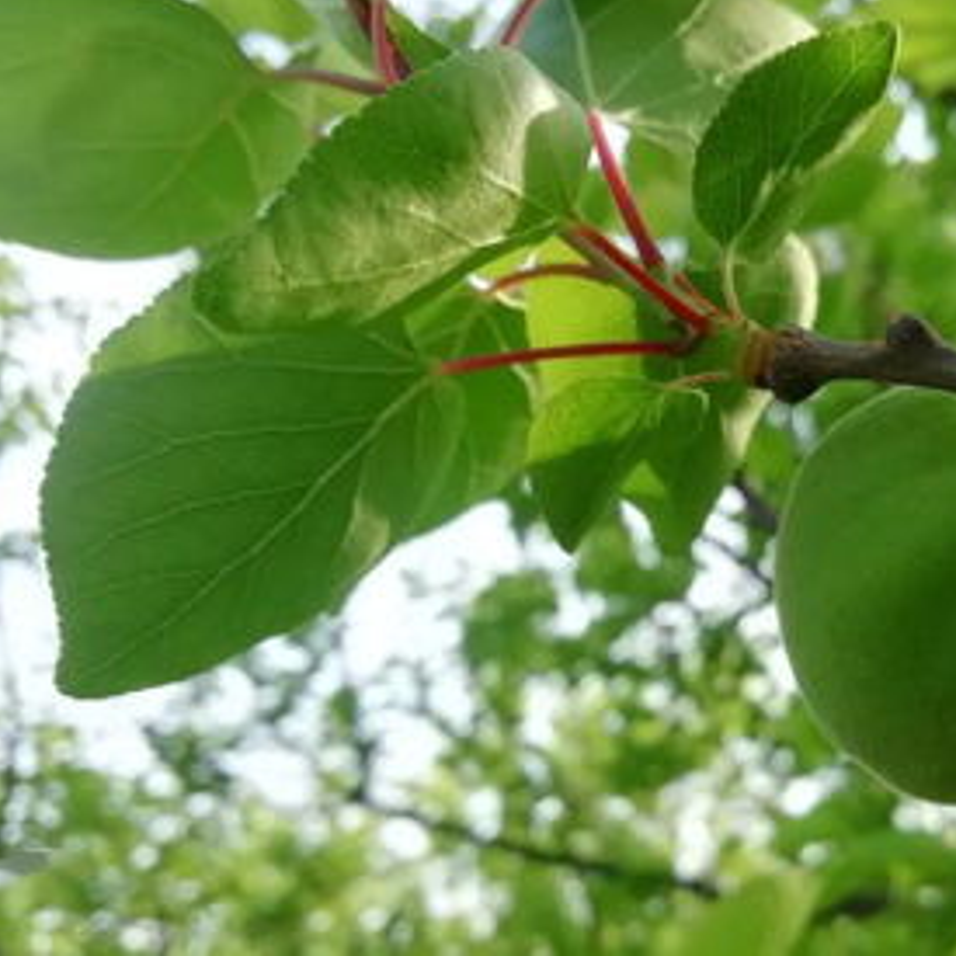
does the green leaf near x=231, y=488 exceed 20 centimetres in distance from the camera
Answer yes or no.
yes
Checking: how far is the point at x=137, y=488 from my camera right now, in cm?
Maybe 28.4 centimetres.
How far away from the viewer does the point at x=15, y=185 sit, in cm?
It's about 31.2 centimetres away.
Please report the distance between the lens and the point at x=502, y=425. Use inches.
About 12.7 inches from the camera.
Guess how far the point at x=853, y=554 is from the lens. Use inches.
Around 10.8 inches.
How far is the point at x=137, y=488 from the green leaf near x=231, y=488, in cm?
Just about 1.0 centimetres.
